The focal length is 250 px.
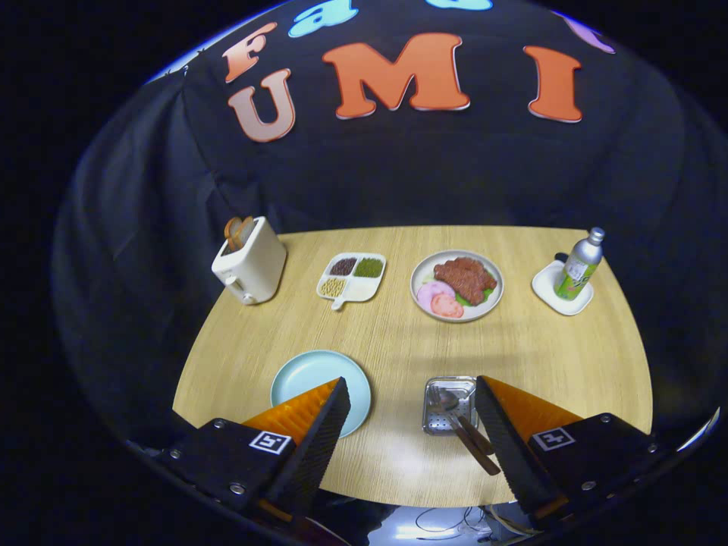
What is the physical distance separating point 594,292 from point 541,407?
521 mm

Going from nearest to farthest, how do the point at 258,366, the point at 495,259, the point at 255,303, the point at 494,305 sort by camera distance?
the point at 494,305 < the point at 258,366 < the point at 495,259 < the point at 255,303

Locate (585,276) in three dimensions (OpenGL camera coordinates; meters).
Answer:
(0.390, -0.002, -0.313)

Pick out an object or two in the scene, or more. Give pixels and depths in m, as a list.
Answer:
- holder [448,405]: 0.293 m

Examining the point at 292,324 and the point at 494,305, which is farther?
the point at 292,324

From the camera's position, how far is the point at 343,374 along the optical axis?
42.0 centimetres

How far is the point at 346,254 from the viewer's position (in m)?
0.67

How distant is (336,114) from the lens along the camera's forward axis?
1.929ft

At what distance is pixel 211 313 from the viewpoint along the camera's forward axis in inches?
25.95

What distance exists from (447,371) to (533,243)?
45.3 centimetres

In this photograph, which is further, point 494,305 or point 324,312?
point 324,312

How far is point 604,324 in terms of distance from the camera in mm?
314

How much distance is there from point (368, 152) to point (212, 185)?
0.74 metres

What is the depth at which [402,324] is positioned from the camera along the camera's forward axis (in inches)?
18.84

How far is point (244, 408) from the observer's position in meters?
0.41

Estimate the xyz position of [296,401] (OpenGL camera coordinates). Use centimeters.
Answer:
(-3.8, -7.4, -10.9)

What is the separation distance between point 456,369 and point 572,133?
74.0 cm

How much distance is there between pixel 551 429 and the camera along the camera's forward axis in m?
0.06
